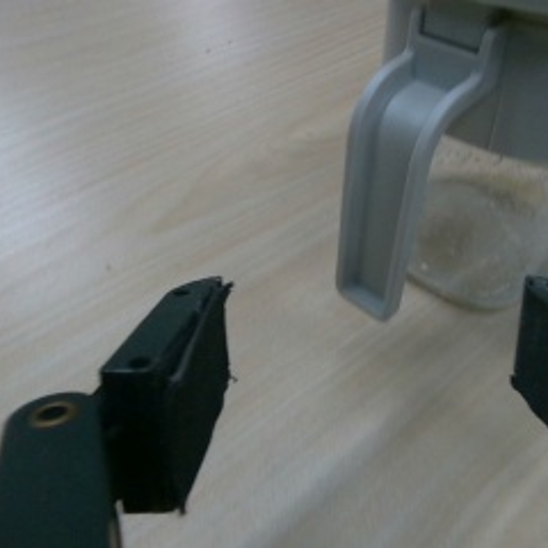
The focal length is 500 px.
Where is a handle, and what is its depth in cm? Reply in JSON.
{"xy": [428, 85], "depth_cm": 12.3}
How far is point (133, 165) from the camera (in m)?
0.25
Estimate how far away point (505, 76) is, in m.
0.12
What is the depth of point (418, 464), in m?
0.15
